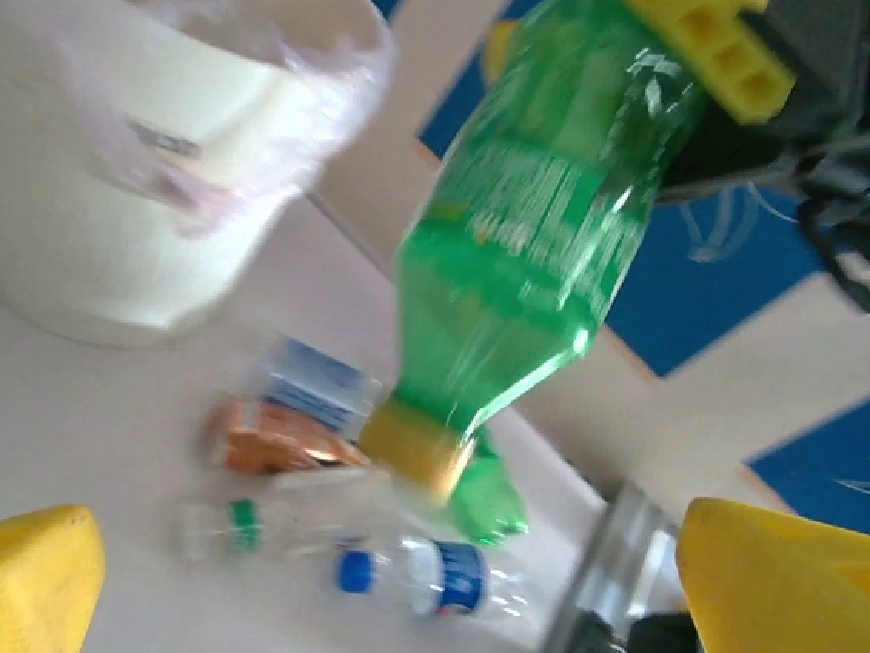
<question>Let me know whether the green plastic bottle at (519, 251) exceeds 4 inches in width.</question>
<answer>no</answer>
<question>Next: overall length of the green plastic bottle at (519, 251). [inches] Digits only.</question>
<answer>5</answer>
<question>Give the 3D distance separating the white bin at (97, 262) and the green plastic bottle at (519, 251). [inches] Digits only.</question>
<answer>14</answer>
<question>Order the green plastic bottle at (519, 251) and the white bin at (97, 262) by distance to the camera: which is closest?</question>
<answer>green plastic bottle</answer>
